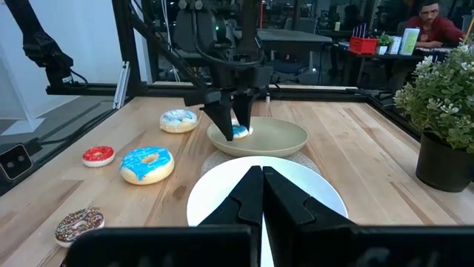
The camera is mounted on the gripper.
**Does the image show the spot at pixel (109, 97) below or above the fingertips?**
above

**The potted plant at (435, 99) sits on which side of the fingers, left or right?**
right

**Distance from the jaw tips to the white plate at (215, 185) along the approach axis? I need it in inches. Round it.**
8 in

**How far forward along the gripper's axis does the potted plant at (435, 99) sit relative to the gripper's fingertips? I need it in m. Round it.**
0.22 m

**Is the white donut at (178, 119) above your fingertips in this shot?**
yes

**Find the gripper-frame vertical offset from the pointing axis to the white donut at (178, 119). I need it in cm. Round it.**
10 cm down

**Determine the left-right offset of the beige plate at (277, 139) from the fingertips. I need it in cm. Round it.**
6 cm to the right

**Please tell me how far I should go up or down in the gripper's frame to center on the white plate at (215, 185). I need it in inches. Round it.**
5 in down

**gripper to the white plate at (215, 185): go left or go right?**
left

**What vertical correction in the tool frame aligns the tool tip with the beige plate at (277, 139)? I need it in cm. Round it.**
13 cm down

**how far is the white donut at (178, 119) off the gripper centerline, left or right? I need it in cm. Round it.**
15 cm to the left

